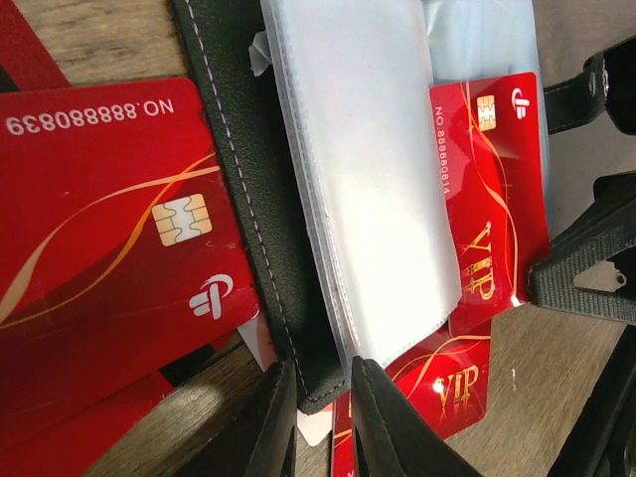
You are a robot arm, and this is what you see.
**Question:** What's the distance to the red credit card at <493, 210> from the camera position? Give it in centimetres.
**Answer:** 14 cm

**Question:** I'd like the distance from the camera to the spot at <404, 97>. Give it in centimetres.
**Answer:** 10 cm

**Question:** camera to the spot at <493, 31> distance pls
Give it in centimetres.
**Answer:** 14 cm

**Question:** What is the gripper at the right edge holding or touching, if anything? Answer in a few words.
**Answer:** A red VIP card

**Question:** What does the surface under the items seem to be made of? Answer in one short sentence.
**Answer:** It seems to be made of wood, or something with a wood-grain finish.

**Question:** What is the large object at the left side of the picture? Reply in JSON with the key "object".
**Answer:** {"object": "red card with a chip"}

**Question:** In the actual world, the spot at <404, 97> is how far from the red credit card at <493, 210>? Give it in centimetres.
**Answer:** 6 cm

